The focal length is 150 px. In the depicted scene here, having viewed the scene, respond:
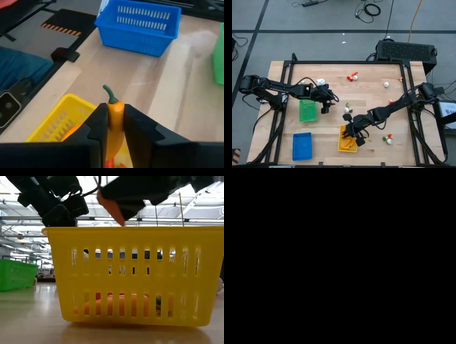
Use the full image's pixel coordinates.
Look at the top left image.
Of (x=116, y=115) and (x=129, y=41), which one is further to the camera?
(x=129, y=41)

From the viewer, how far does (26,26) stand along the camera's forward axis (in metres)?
1.865

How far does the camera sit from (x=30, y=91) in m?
0.254

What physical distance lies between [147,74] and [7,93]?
23.3cm

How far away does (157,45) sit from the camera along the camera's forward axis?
290mm

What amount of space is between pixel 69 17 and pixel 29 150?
7.309 feet

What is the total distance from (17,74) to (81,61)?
38.8 cm

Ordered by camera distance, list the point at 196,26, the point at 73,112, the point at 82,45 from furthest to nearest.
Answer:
the point at 196,26 > the point at 82,45 > the point at 73,112

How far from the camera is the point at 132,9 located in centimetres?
35.8

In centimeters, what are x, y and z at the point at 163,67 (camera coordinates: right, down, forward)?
(9.8, -3.1, 30.0)

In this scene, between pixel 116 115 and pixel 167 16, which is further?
pixel 167 16

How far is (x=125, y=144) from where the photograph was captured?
0.672ft

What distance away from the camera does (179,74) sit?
290 mm

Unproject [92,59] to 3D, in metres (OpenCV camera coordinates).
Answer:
(-0.041, -0.050, 0.310)

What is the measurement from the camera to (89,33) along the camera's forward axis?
1.201ft

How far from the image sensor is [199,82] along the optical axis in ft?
0.917

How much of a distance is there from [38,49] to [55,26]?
46.2cm
